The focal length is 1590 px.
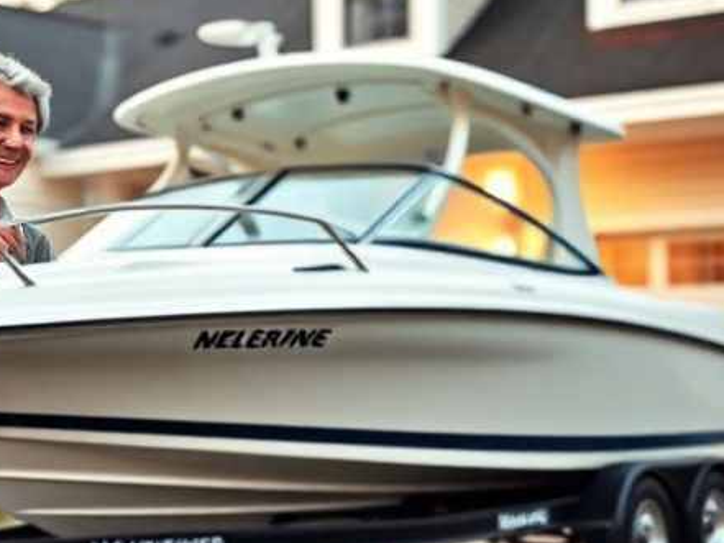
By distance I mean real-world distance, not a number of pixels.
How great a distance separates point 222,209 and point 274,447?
1036mm

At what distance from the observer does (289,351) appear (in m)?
5.70

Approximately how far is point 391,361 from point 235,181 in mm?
1633

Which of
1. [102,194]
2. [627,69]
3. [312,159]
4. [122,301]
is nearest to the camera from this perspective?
[122,301]

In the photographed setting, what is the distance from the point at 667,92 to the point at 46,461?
8268mm

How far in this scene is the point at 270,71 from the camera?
7.37 meters

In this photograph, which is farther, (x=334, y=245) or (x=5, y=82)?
(x=334, y=245)

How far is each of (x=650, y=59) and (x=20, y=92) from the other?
965cm

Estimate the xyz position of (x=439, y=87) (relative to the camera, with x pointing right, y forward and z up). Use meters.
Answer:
(0.36, 7.41, 0.85)

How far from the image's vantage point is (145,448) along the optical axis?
5.51m

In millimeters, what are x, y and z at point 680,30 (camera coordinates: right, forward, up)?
(2696, 13635, 2048)

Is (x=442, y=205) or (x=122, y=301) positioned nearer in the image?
(x=122, y=301)

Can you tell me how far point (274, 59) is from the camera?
287 inches

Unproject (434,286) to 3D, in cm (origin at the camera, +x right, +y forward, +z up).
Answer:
(27, 608, -6)

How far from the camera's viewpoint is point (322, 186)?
7088mm

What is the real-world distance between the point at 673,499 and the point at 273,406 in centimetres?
271

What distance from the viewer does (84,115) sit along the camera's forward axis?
58.9 ft

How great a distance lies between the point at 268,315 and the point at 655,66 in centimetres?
838

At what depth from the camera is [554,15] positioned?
14979 millimetres

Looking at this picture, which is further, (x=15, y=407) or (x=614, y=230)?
(x=614, y=230)

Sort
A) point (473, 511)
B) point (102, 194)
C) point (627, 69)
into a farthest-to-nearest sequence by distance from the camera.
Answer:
1. point (102, 194)
2. point (627, 69)
3. point (473, 511)

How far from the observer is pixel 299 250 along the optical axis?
5950 mm

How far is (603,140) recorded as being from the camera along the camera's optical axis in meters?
8.59
